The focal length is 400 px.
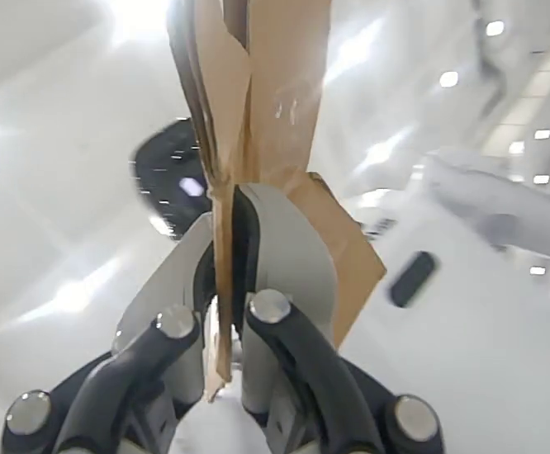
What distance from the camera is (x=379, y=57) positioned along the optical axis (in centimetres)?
504.0

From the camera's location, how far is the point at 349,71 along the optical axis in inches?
191.78

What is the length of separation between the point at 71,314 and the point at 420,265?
13.739 ft

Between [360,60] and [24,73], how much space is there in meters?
3.76

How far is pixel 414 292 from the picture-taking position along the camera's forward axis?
15.11 inches

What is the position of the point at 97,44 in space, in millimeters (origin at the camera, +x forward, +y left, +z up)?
(3427, 1618, 1718)

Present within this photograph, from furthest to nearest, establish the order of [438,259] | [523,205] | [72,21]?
1. [72,21]
2. [523,205]
3. [438,259]

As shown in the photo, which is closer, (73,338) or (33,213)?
(33,213)

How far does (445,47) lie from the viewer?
5.45 m

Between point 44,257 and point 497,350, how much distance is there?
4.10m

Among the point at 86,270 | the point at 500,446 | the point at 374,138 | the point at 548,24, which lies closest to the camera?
the point at 500,446

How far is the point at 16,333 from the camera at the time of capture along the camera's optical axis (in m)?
3.69

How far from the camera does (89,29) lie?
338.8 cm

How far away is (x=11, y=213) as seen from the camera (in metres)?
3.40

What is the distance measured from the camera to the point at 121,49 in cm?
355.0

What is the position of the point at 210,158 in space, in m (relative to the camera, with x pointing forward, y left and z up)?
(0.102, 0.015, 0.018)

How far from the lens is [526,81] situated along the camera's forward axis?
6263 millimetres

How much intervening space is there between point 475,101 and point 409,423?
6.92 m

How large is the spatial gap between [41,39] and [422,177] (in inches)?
152.29

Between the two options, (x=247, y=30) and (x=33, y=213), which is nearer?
(x=247, y=30)

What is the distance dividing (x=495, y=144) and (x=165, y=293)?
6.77m

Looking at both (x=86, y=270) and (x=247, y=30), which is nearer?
(x=247, y=30)

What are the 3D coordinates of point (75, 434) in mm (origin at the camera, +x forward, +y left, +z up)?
(61, 32, -34)
